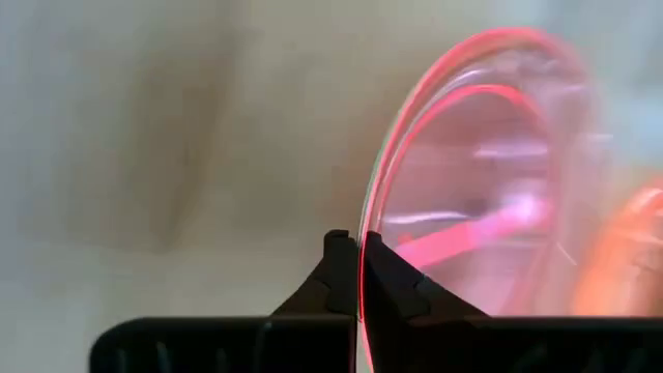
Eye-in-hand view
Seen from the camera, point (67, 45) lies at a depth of 9 centimeters.
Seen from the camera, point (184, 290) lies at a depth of 11 centimeters.
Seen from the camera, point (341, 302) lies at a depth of 6 centimeters.
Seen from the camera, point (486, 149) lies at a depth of 15 centimeters.
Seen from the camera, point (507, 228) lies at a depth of 17 centimeters.
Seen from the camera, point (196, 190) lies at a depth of 11 centimeters.
